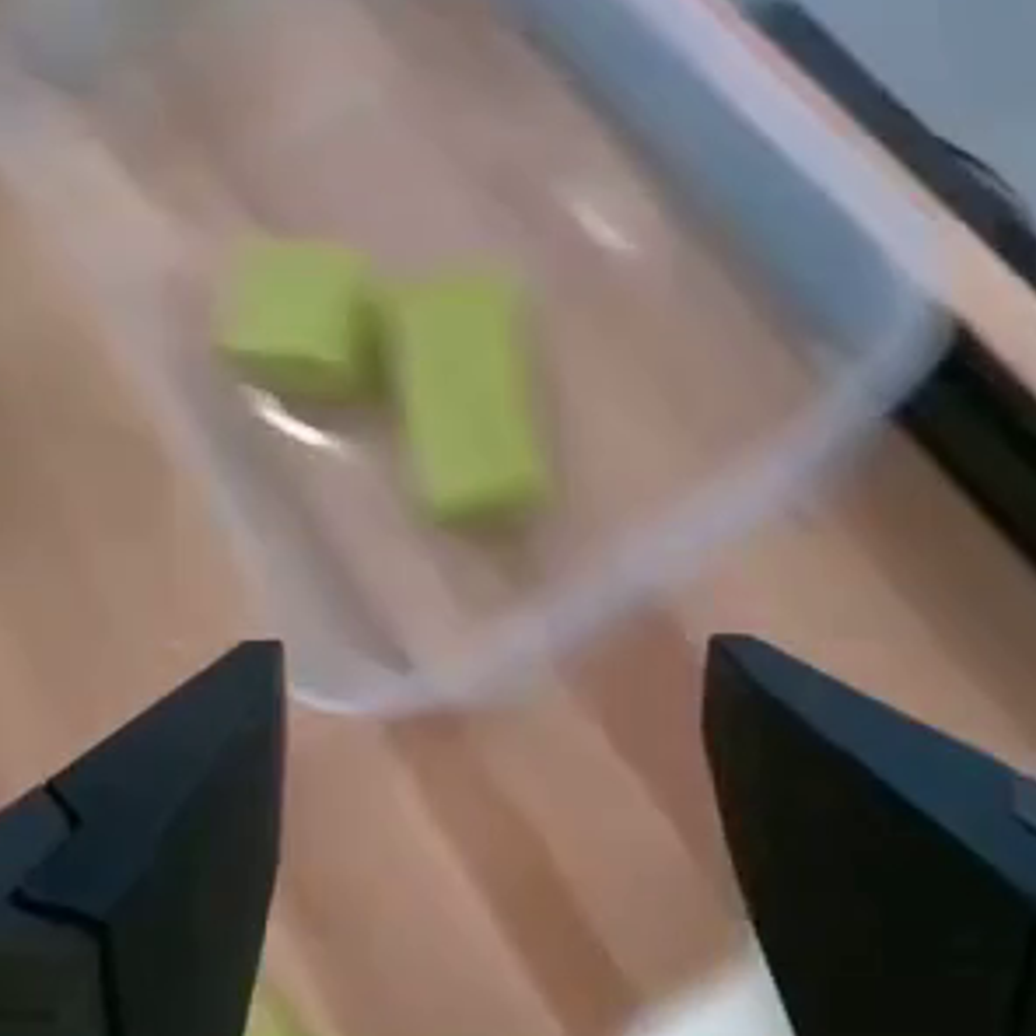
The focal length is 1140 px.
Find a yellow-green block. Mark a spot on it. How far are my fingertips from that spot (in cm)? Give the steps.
Where the fingertips would meet: pixel (509, 681), depth ≈ 10.9 cm
Yellow-green block: pixel (460, 362), depth ≈ 28.0 cm
Ahead = object depth − fingertip depth = 28.0 − 10.9 = 17.1 cm
Right of the fingertips ≈ 0.4 cm
Down from the fingertips ≈ -4.9 cm
Straight-line distance = √(ahead² + right² + down²) = √(17.1² + 0.4² + (-4.9)²) = 17.8 cm
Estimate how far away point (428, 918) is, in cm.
26.2
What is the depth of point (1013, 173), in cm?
112.6
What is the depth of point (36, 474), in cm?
32.6
